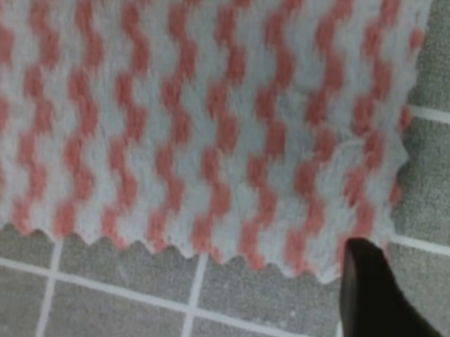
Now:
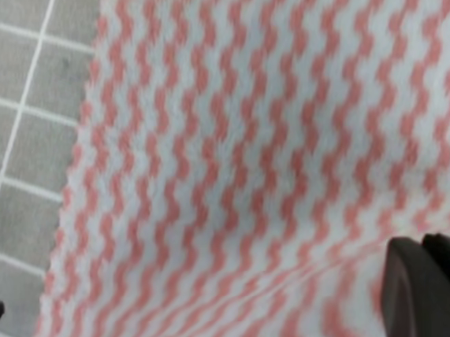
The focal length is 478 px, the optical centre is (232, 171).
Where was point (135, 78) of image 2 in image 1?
out of view
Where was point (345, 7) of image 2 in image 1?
out of view
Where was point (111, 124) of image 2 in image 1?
out of view
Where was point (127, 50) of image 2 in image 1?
out of view
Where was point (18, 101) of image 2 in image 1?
out of view
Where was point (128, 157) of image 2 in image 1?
out of view
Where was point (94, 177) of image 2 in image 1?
out of view
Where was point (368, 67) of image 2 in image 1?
out of view
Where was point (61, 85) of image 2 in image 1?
out of view
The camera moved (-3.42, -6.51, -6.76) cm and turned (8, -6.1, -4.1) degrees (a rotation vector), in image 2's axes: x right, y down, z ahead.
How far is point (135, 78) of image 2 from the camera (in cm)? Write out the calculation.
In image 1: out of view, so can't triangulate
Depth ≈ 24.5 cm
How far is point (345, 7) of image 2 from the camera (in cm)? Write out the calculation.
In image 1: out of view, so can't triangulate
Depth ≈ 22.5 cm
